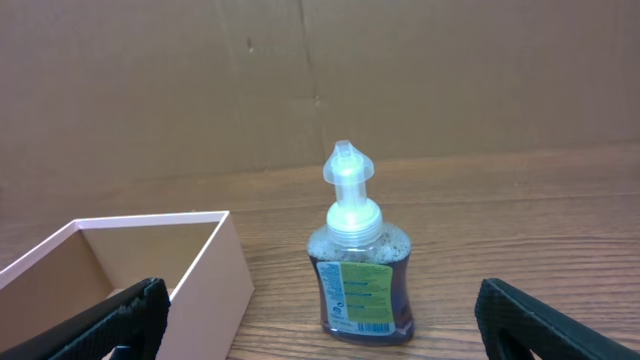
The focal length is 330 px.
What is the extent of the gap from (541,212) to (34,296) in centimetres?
56.3

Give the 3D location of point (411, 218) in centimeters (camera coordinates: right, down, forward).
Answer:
(12.3, 5.1, 44.0)

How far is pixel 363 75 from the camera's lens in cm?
55.1

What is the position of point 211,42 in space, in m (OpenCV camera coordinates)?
(-0.188, -0.238, 0.559)

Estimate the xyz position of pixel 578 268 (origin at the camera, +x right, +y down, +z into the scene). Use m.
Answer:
(0.257, 0.088, 0.323)

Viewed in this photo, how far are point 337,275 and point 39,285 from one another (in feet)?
0.939

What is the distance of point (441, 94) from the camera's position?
549mm

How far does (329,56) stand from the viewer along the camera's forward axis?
54.5cm

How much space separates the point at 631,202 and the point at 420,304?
0.319 metres

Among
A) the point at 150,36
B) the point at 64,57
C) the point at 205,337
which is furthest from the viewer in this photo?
the point at 64,57

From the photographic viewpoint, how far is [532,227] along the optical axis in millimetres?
388

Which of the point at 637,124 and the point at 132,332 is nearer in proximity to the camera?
the point at 132,332

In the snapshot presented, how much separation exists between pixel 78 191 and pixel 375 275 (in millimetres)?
740

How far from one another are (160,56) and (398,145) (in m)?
0.463

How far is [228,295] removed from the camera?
0.297 metres

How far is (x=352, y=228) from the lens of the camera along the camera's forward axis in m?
0.232

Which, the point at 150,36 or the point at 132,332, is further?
the point at 150,36

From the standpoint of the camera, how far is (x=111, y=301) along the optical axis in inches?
2.99

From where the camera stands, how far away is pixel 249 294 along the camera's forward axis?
0.345 meters

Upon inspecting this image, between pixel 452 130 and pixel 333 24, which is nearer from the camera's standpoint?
pixel 333 24

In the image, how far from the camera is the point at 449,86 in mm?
541

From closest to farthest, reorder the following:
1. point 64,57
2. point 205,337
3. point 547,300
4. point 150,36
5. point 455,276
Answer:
point 205,337 < point 547,300 < point 455,276 < point 150,36 < point 64,57

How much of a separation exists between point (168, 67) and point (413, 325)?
578 millimetres
